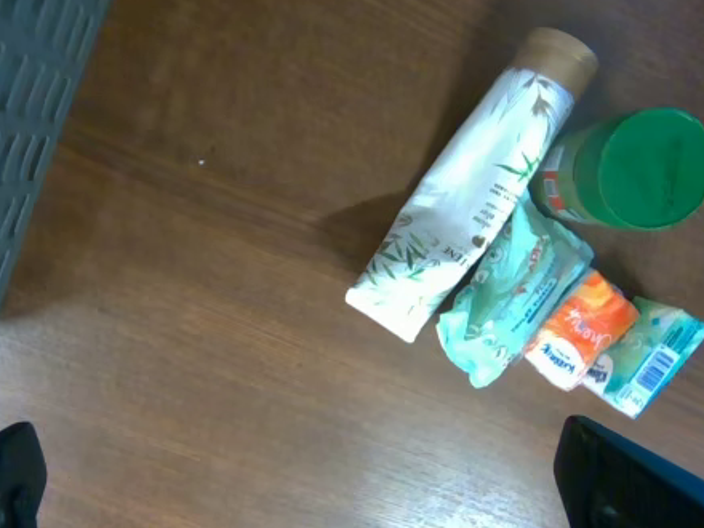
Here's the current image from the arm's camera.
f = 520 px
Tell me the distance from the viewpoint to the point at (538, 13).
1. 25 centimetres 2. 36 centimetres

2

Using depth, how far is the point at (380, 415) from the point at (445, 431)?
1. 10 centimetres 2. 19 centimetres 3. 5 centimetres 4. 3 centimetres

3

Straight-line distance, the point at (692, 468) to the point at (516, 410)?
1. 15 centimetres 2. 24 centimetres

1

